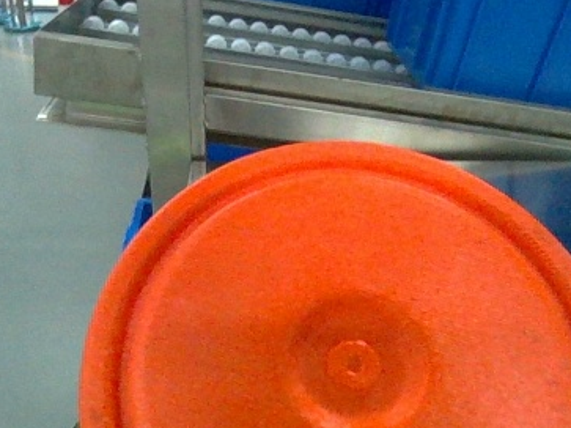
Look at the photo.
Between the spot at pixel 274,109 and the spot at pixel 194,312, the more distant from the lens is the spot at pixel 274,109.
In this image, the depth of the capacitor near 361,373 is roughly 2.5in.
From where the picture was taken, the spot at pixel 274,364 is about 2.5in away.
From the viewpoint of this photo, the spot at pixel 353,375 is 2.5in away.
